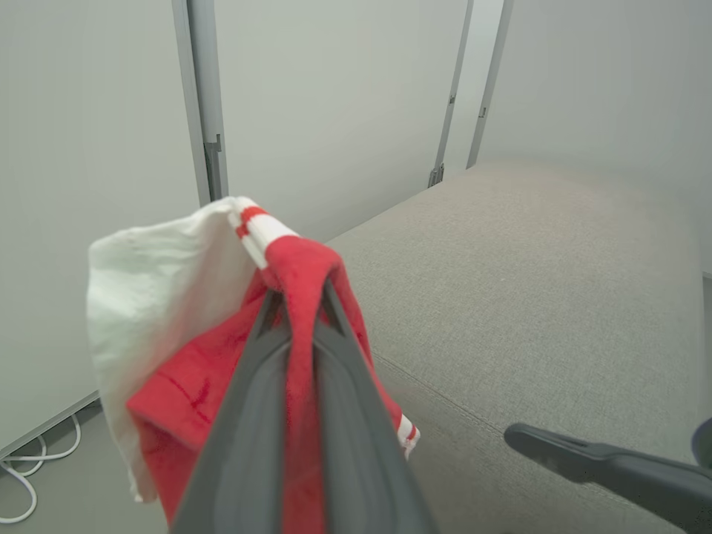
[INFO] pixel (703,72) distance from lens (mm): 962
[INFO] pixel (665,57) depth estimate (mm): 994
[INFO] line length pixel (286,29) to pixel (703,72) (mm): 1058
[INFO] pixel (412,36) depth from viewpoint (mm): 1069
[INFO] distance from camera to pixel (155,515) (mm): 557
[INFO] depth reading for pixel (286,29) (mm): 706
